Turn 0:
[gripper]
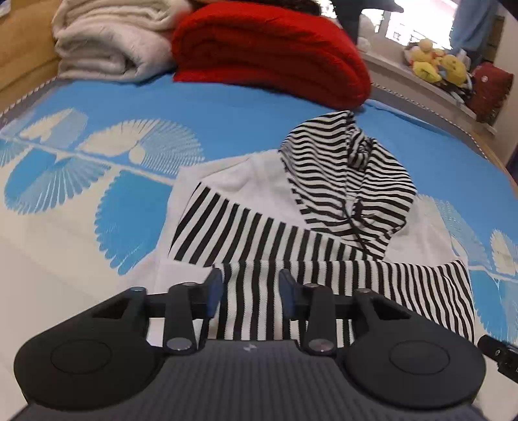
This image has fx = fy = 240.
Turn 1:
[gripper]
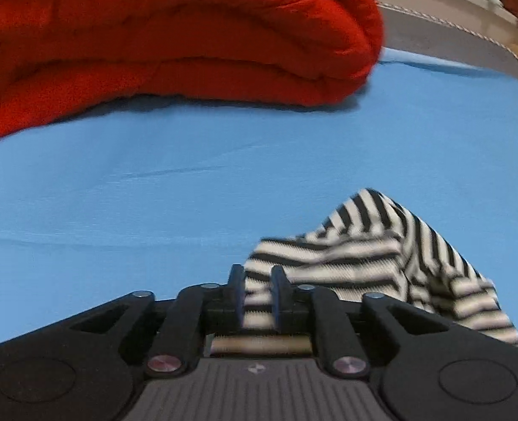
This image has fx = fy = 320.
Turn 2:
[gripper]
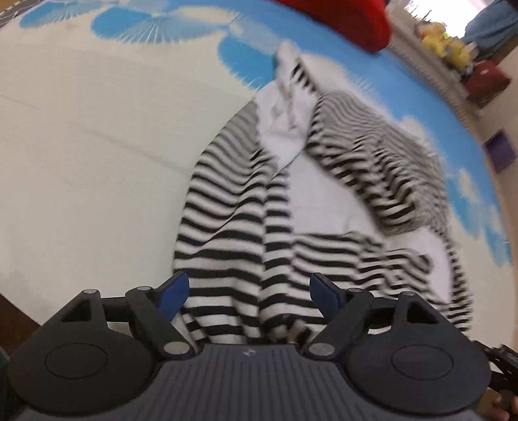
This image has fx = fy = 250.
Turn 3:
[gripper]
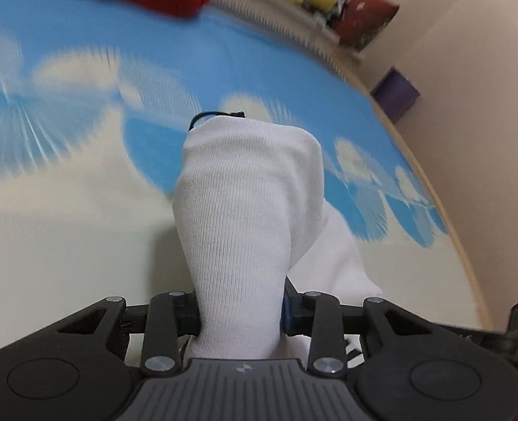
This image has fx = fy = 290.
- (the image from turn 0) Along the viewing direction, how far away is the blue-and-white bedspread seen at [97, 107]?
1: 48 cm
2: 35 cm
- 1
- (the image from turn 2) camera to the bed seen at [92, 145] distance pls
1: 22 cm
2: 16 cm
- 1
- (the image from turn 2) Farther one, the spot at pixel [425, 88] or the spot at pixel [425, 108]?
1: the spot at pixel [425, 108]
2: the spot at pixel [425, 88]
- 2
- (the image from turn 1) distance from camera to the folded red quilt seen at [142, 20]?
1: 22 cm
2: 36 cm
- 1
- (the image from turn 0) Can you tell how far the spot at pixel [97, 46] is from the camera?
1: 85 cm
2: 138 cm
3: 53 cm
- 3
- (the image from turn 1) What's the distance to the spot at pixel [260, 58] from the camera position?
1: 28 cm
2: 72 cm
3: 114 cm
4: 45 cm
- 1
